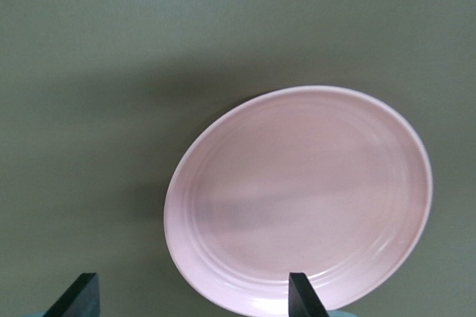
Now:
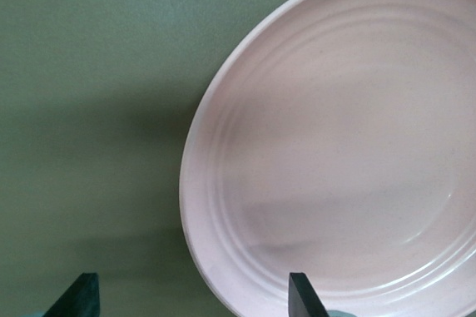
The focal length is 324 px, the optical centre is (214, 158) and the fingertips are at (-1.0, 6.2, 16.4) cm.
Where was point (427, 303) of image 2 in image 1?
[335, 290]
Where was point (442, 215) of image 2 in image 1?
[349, 231]
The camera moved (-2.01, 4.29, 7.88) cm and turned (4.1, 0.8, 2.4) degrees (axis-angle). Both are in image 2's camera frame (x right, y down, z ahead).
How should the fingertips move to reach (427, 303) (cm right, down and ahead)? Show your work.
In image 1: (335, 290)
Lens distortion: small
With the camera's turn undone = (335, 290) rotated by (-4.1, -0.8, -2.4) degrees = (340, 312)
Disparity in x = 340 - 427 = -87 px
Pixels from centre = 340 - 214 = 126 px
Depth = (focal length * move right - pixels from centre * move ahead) / disparity = (324 * (-2.01) - 126 * 7.88) / (-87) = (-651.24 - 992.88) / (-87) = -1644.12 / (-87) = 18.9 cm
Right of the camera ~ 12.6 cm
Down from the camera ~ 8.6 cm
From the fingertips = (right, down, depth) - fingertips = (12.6, 8.6, 18.9) - (-1.0, 6.2, 16.4) = (13.6, 2.4, 2.5) cm
Is that point where the fingertips would close? no
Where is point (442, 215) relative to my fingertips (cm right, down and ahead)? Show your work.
In image 1: (349, 231)
Lens distortion: small
With the camera's turn undone = (349, 231) rotated by (-4.1, -0.8, -2.4) degrees = (350, 250)
Disparity in x = 350 - 442 = -92 px
Pixels from centre = 350 - 214 = 136 px
Depth = (focal length * move right - pixels from centre * move ahead) / disparity = (324 * (-2.01) - 136 * 7.88) / (-92) = (-651.24 - 1071.68) / (-92) = -1722.92 / (-92) = 18.7 cm
Right of the camera = (x - centre x) * depth / focal length = (442 - 214) * 18.7 / 324 = 13.2 cm
Down from the camera = (y - centre y) * depth / focal length = (215 - 158) * 18.7 / 324 = 3.3 cm
From the fingertips = (right, down, depth) - fingertips = (13.2, 3.3, 18.7) - (-1.0, 6.2, 16.4) = (14.2, -2.9, 2.3) cm
Is that point where the fingertips would close? no
